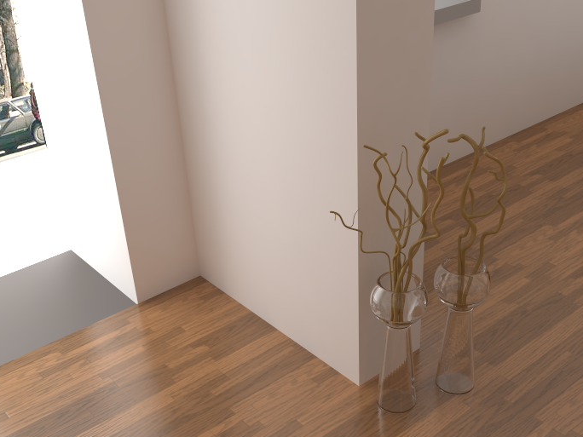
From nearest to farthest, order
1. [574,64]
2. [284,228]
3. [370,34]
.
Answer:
[370,34], [284,228], [574,64]

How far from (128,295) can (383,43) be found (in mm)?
1850

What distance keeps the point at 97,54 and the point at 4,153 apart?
2.41 meters

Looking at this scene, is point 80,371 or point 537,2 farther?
point 537,2

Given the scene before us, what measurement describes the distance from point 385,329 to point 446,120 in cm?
219

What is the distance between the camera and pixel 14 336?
398 centimetres

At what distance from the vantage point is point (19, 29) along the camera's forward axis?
4880 mm

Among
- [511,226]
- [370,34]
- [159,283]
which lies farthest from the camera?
[511,226]

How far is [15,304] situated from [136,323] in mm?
918

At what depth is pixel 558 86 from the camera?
524cm

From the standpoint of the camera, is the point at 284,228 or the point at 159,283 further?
the point at 159,283

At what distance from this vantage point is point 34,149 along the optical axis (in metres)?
5.21

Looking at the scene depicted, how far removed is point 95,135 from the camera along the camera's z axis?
10.6 ft

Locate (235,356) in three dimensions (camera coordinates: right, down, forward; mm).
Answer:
(-233, 577, 3142)

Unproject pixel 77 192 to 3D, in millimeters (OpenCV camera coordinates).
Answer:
(-1031, -122, 3646)

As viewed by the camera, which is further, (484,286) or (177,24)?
(177,24)

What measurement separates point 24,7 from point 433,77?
2.22 metres

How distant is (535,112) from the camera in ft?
17.0

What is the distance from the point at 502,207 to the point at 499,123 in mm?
2645

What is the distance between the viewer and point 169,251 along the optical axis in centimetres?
354

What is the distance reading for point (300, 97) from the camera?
2606 millimetres

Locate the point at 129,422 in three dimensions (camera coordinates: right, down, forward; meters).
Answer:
(-0.61, 0.77, 2.83)

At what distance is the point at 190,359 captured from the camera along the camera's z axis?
3.14 metres
